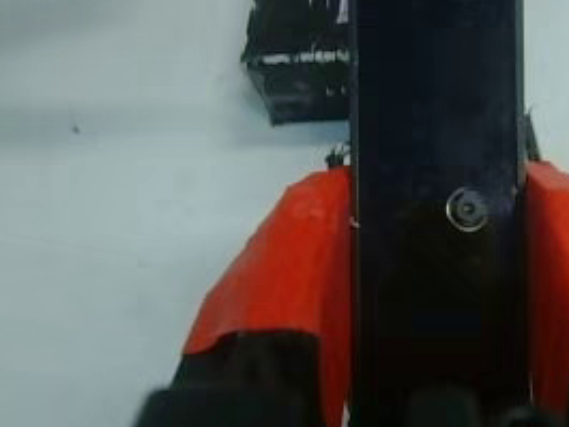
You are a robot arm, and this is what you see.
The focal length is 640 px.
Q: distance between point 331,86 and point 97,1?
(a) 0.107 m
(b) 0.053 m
(a) 0.107 m
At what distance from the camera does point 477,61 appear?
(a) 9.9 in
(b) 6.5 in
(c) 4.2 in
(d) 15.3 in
(c) 4.2 in
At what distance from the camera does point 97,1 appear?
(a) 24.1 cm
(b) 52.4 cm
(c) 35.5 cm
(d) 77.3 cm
(a) 24.1 cm
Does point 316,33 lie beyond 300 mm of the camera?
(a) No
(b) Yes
(a) No
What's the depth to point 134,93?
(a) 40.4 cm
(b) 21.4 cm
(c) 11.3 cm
(b) 21.4 cm
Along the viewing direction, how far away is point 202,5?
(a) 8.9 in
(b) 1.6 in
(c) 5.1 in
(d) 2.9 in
(a) 8.9 in
